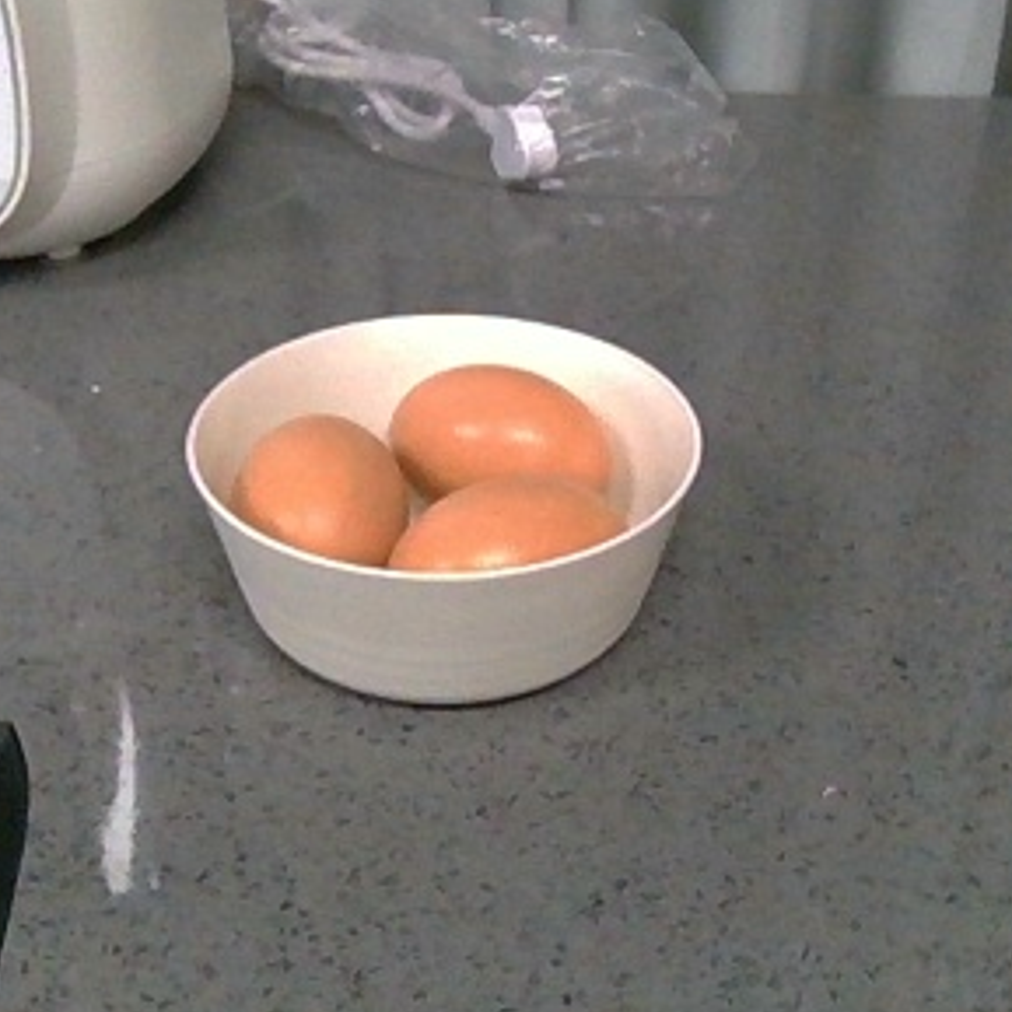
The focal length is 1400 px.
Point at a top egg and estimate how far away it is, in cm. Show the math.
Pixel: (474, 425)
Edges: (389, 434), (599, 426)
Size in the image = sqrt((599 - 389)^2 + (434 - 426)^2) = 210 px
Actual size: about 5.3 cm
Depth = focal length * actual size / size in the image = 1400 * 5.3 / 210 = 35.3 cm
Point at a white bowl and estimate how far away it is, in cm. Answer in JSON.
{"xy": [498, 635], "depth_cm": 28.8}
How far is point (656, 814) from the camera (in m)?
0.28
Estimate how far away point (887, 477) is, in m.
0.39
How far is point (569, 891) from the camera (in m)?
0.27
